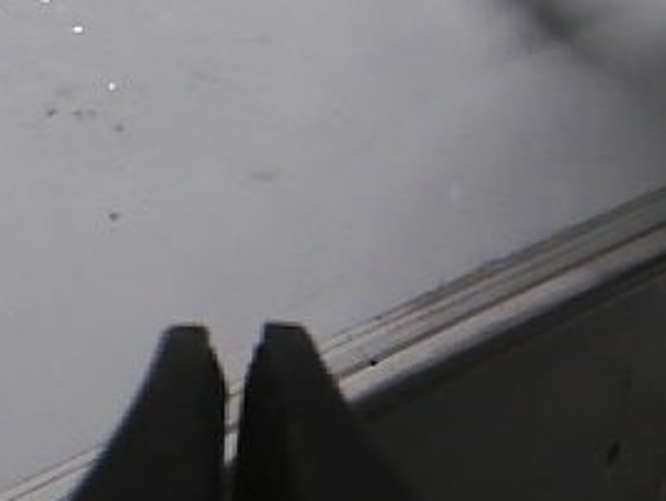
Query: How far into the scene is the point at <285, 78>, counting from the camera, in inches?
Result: about 14.0in
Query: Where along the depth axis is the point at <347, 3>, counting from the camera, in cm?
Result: about 37.1cm
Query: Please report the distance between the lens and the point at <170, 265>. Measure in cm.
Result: about 33.0cm
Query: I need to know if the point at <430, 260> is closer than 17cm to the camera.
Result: no
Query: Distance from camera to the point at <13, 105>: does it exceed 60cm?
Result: no
